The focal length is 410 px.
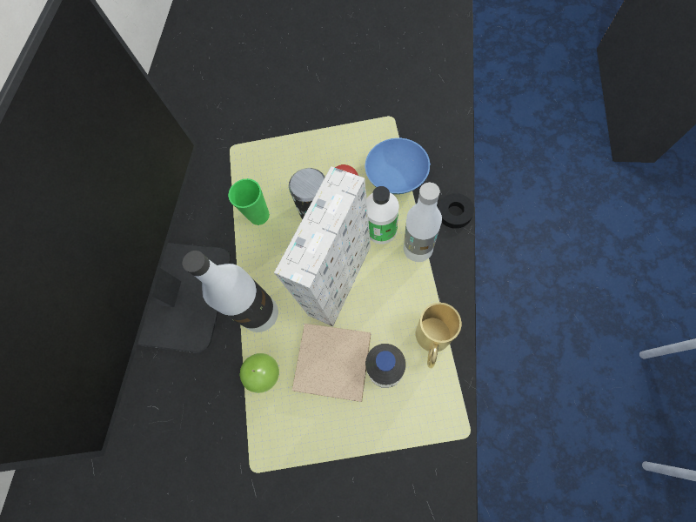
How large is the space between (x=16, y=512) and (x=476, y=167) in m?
1.844

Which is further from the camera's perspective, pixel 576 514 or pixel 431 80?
pixel 576 514

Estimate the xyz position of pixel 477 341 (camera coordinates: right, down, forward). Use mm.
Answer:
(502, 313, 1588)

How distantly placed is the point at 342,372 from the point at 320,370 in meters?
0.040

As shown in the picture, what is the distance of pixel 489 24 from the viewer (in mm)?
2139

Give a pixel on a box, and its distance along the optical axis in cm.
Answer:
(331, 362), 74.6 cm

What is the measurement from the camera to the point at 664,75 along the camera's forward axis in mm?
1479

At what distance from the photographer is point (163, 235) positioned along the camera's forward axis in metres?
0.746

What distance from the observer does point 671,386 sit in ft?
4.840

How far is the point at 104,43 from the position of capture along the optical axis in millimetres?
566

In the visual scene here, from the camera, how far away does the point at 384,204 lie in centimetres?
72.4

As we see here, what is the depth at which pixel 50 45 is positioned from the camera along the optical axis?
482 millimetres

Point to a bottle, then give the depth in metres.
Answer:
(385,365), 0.624 metres

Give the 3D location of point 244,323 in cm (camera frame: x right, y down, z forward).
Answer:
(-18.1, 10.9, 71.9)

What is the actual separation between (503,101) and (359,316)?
163.0 centimetres

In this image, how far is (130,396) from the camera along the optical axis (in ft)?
2.560

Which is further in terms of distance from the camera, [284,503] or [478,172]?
[478,172]

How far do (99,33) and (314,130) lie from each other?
47.8 centimetres

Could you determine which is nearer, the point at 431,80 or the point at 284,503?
the point at 284,503
